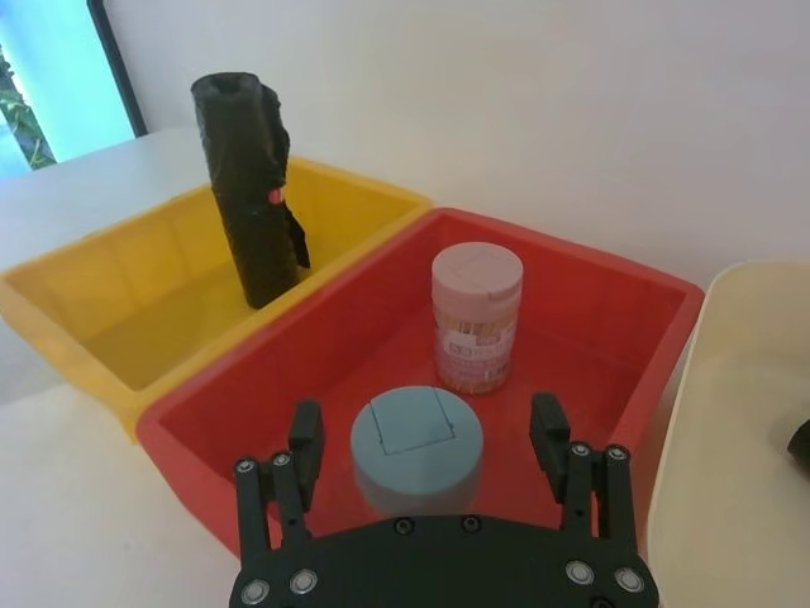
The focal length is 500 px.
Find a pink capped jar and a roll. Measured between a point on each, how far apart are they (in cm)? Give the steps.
Pink capped jar: pixel (477, 318), depth: about 26.2 cm
Roll: pixel (247, 190), depth: about 31.3 cm
Offset in the image plane: about 15.9 cm
Depth offset = 31.3 - 26.2 = 5.1 cm
Total distance = sqrt(offset in the image plane^2 + depth offset^2) = sqrt(15.9^2 + 5.1^2) = 16.7 cm
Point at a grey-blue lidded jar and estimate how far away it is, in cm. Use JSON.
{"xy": [417, 443], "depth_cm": 18.1}
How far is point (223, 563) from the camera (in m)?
0.23
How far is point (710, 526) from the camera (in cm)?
23.8
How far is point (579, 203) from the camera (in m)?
0.38
